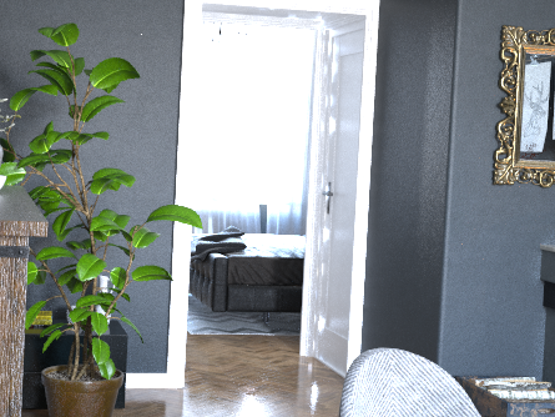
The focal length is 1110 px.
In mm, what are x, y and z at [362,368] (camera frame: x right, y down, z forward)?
(241, 458, 3192)

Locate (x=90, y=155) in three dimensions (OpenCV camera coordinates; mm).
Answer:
(-1034, -293, 6061)

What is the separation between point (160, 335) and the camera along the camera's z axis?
624cm

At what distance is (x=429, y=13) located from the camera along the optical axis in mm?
5677

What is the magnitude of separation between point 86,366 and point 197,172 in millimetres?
5933

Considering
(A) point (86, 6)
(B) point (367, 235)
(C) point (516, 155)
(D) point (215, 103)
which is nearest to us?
(C) point (516, 155)

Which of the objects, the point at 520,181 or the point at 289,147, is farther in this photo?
the point at 289,147

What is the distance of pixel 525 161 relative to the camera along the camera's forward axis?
17.9ft

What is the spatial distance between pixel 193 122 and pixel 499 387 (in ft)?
7.28

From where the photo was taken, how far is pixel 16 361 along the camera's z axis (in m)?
2.88

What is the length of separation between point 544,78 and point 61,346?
9.00 ft

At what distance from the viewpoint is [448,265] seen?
542 cm

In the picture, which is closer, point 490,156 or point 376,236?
point 490,156

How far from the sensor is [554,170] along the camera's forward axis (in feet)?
18.0

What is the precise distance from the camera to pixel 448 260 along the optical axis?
5.42 metres

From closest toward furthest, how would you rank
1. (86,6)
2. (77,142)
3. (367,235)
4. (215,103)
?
1. (77,142)
2. (86,6)
3. (367,235)
4. (215,103)

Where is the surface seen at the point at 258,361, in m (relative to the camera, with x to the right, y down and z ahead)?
(-0.12, 0.98, 7.15)

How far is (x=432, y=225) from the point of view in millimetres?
5560

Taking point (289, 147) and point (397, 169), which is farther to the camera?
point (289, 147)

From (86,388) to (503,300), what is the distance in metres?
2.08

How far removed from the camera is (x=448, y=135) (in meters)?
5.41

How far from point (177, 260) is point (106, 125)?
0.85 metres

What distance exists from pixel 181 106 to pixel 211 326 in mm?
2671
